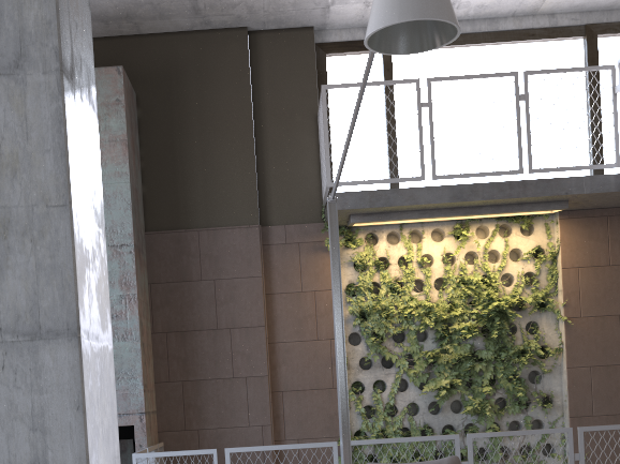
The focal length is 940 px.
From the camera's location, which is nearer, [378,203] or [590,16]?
[378,203]

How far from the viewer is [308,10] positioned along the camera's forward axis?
32.1 feet

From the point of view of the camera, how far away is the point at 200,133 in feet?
32.2

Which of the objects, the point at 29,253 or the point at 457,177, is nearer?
the point at 29,253

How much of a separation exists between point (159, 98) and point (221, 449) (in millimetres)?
3601

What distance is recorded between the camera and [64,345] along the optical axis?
254 cm

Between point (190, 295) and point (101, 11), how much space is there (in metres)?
2.78

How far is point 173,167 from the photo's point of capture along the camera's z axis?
9.76 m

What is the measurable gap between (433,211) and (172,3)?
313 cm

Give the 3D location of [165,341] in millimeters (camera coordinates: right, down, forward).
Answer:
(-1456, 1088, 9444)

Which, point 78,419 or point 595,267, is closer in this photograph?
point 78,419

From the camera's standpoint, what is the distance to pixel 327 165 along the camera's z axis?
29.6 ft

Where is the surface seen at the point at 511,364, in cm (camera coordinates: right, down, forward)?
(207, 136, 975)

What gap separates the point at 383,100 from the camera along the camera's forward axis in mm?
10225

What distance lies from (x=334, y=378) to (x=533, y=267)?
2.36 m

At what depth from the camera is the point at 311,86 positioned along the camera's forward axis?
10.1 m

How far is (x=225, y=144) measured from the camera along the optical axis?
32.2ft

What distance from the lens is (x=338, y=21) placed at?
10.1 meters

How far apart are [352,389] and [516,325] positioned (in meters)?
1.81

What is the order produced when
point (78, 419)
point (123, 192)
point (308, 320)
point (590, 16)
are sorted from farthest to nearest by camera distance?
1. point (590, 16)
2. point (308, 320)
3. point (123, 192)
4. point (78, 419)

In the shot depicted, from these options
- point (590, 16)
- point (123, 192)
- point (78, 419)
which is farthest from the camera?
point (590, 16)

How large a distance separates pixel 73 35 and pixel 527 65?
807 cm

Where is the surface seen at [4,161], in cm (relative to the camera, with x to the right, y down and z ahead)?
(-84, -19, 262)
